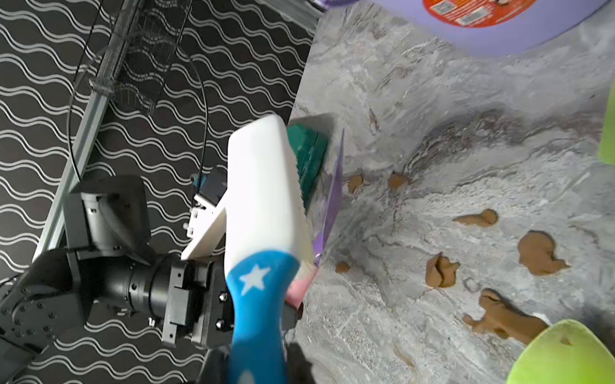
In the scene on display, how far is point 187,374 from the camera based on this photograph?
67.5 cm

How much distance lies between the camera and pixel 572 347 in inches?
8.54

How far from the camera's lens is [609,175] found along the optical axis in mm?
241

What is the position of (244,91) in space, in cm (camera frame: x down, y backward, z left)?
(-22.7, -72.5, 15.6)

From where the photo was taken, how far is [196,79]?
66.2 centimetres

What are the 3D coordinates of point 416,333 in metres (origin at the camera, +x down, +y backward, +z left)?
(0.124, -0.311, -0.098)

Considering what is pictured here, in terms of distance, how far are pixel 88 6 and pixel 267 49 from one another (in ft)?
1.281

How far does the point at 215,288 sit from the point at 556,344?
0.758 ft

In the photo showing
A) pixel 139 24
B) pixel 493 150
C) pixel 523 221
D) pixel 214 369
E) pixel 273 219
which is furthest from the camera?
pixel 139 24

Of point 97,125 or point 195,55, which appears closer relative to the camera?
point 97,125

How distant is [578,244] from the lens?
0.242m

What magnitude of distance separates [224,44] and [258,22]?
0.108 metres

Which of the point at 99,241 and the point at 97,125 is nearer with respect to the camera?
the point at 99,241

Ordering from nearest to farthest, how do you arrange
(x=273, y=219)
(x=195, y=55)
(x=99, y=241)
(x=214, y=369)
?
(x=214, y=369)
(x=273, y=219)
(x=99, y=241)
(x=195, y=55)

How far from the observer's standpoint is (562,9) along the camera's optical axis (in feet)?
0.878

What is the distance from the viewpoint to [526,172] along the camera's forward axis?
0.921 feet

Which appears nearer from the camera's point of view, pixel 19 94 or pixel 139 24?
pixel 19 94

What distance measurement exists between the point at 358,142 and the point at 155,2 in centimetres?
51.6

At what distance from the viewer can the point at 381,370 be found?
0.327m

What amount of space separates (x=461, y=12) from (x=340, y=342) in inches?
13.07

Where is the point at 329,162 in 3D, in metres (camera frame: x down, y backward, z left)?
(-0.045, -0.517, -0.031)

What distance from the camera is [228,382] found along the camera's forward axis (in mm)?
79

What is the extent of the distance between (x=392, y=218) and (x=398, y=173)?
0.171 ft
